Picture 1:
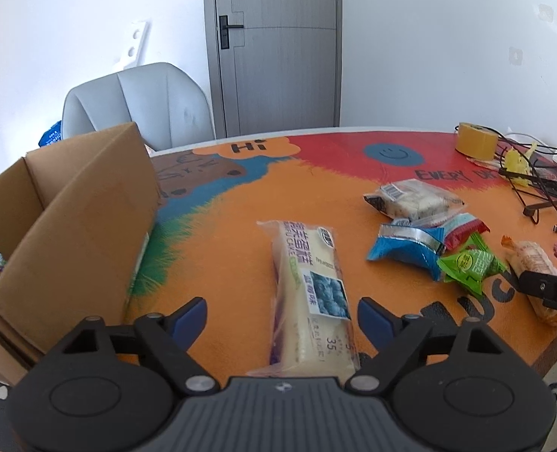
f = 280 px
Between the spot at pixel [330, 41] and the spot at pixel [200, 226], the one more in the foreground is the spot at pixel [200, 226].
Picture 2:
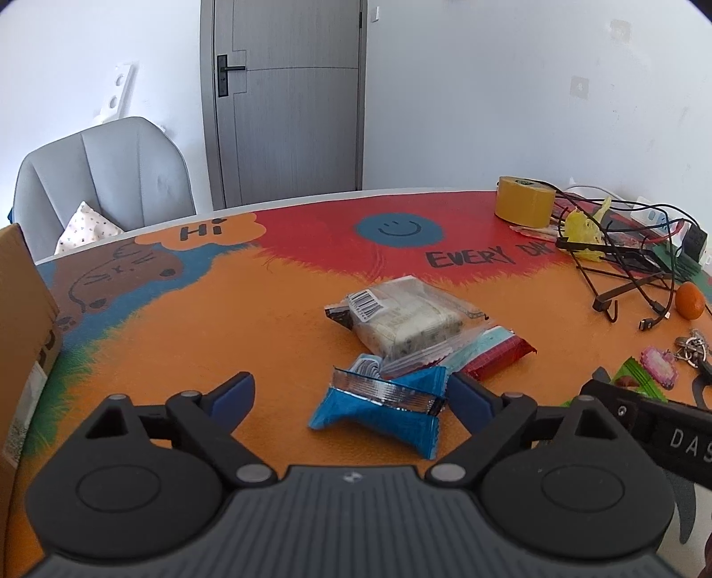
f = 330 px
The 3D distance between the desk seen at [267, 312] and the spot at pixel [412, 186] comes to 1280 millimetres.
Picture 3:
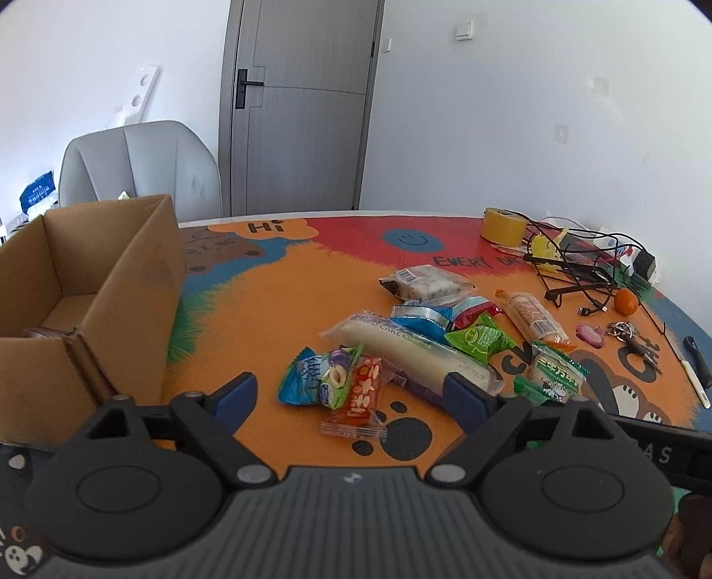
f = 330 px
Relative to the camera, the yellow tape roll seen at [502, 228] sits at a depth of 508 millimetres.
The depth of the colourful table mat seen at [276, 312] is 295 millimetres.
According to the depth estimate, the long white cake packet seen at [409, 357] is 221 millimetres from the camera.
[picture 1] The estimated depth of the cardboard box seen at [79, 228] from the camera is 118 millimetres.
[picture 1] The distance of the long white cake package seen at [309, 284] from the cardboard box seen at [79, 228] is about 125 millimetres.
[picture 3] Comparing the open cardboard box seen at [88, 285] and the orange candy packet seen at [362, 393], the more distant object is the open cardboard box.
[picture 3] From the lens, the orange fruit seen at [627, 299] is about 360 millimetres away.
